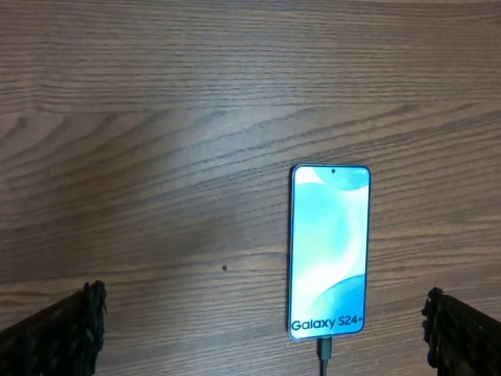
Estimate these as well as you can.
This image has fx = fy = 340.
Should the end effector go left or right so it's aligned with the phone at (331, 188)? right
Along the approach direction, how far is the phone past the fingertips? 201 millimetres
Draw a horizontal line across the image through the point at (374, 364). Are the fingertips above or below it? above
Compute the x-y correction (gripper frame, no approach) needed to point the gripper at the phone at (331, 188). right: 57 millimetres, down: 61 millimetres
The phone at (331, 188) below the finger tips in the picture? no
